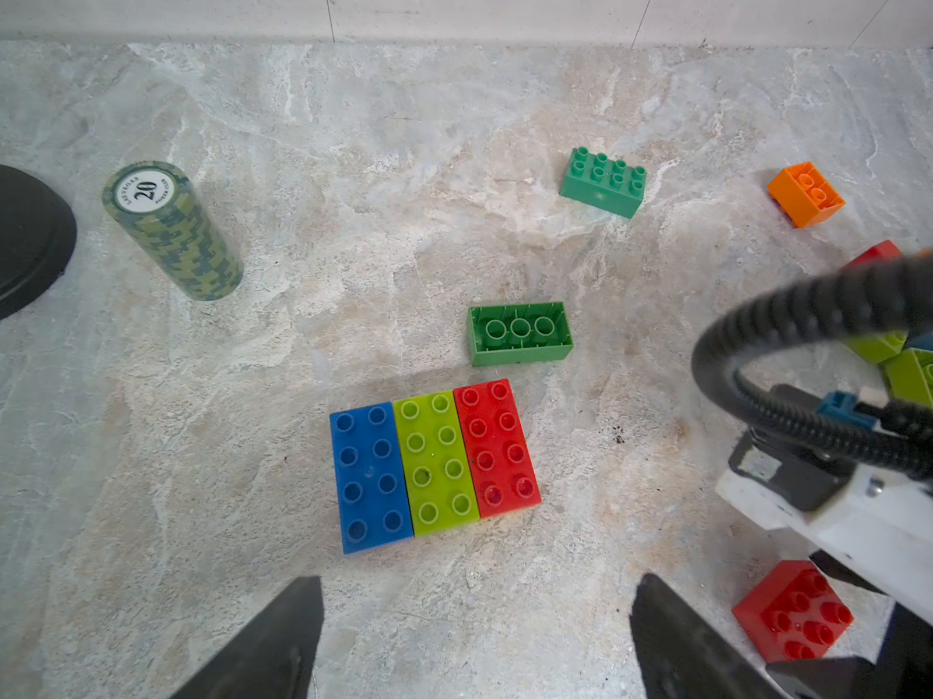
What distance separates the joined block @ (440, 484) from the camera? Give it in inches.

Roughly 7.3 in.

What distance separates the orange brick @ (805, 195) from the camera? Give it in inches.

Roughly 12.7 in.

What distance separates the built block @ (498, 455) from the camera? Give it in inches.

Roughly 7.7 in.

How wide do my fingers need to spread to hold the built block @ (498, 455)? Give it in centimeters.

That'd be about 3.0 cm.

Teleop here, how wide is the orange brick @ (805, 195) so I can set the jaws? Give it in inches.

Approximately 2.0 in.

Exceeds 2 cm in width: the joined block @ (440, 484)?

yes

